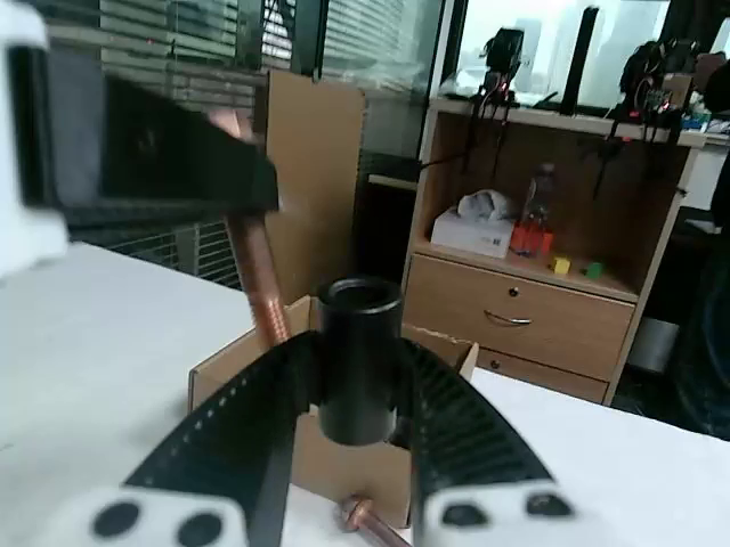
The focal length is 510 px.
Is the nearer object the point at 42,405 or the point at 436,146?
the point at 42,405

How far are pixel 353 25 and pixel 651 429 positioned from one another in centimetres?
142.9

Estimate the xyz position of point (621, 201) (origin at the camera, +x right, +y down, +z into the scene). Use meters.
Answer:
(0.634, -0.189, 1.336)

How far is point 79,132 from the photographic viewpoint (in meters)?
0.083

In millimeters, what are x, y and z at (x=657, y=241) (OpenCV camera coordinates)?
(606, -71, 1111)

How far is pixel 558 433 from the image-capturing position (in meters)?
0.404

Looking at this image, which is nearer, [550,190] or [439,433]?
[439,433]

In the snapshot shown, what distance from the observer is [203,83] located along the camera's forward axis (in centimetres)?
109.3

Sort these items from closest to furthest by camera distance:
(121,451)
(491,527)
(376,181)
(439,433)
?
1. (491,527)
2. (439,433)
3. (121,451)
4. (376,181)

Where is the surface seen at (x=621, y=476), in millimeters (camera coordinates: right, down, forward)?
(173, 143, 364)

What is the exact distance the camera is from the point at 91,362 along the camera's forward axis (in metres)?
0.402

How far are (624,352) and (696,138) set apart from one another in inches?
18.66

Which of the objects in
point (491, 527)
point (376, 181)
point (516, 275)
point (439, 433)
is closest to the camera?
point (491, 527)

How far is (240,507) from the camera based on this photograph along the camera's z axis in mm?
78

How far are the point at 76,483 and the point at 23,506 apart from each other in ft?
0.090

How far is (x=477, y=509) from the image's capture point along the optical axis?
0.249 ft

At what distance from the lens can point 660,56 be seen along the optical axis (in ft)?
3.470

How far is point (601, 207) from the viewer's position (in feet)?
4.456

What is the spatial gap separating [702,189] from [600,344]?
1.063 metres

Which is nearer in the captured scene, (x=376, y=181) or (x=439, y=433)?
(x=439, y=433)

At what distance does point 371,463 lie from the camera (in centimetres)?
29.0

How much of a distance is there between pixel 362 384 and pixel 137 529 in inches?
2.56

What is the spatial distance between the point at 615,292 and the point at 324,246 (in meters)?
0.779
